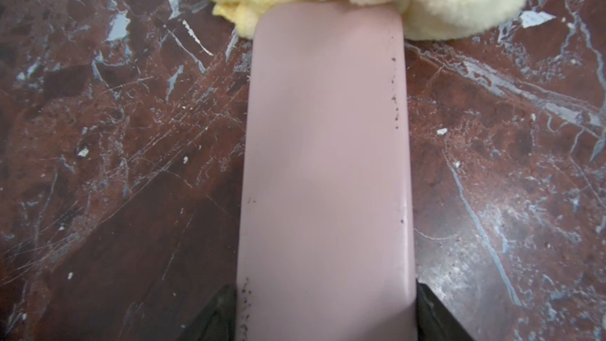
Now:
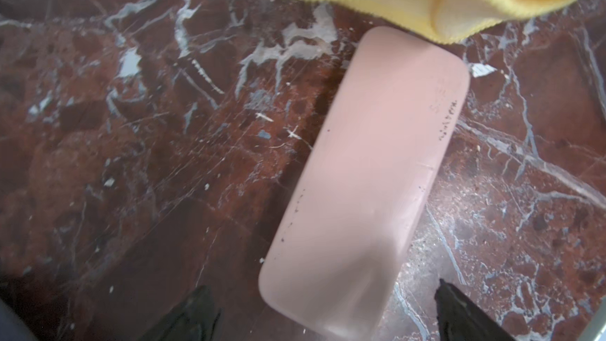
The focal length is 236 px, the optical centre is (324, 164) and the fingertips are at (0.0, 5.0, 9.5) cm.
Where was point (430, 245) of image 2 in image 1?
[466, 246]
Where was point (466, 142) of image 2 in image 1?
[516, 110]
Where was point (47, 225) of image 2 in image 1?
[15, 198]
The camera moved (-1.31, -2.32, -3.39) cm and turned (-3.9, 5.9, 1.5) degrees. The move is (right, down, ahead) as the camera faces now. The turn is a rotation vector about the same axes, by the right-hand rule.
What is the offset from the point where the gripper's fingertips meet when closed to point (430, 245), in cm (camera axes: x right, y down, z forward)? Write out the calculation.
Match in image 1: (466, 246)
Lens distortion: small
With the camera's turn undone = (466, 246) rotated by (3.9, -5.9, -1.5) degrees = (434, 221)
Shift in y = 221 - 245 = -24 px
Pixels from centre = 221 - 164 = 57 px
Depth = (focal length × move down - pixels from centre × move ahead) / shift = (236 × (-2.32) - 57 × (-3.39)) / (-24) = (-547.52 - (-193.23)) / (-24) = -354.29 / (-24) = 14.8 cm
Right of the camera ≈ 6.7 cm
Down from the camera ≈ 4.8 cm
Offset = (right, down, depth) - fingertips = (6.7, 4.8, 14.8) - (0.0, 5.0, 9.5) = (6.7, -0.2, 5.3) cm
Between the fingers? no
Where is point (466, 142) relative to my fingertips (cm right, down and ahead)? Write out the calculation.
Match in image 1: (516, 110)
Lens distortion: small
With the camera's turn undone = (516, 110) rotated by (3.9, -5.9, -1.5) degrees = (480, 93)
Shift in y = 93 - 142 = -49 px
Pixels from centre = 93 - 164 = -71 px
Depth = (focal length × move down - pixels from centre × move ahead) / shift = (236 × (-2.32) - (-71) × (-3.39)) / (-49) = (-547.52 - 240.69) / (-49) = -788.21 / (-49) = 16.1 cm
Right of the camera = (x - centre x) × depth / focal length = (466 - 324) × 16.1 / 236 = 9.7 cm
Down from the camera = (y - centre y) × depth / focal length = (142 - 164) × 16.1 / 236 = -1.5 cm
Offset = (right, down, depth) - fingertips = (9.7, -1.5, 16.1) - (0.0, 5.0, 9.5) = (9.7, -6.5, 6.6) cm
Between the fingers? no
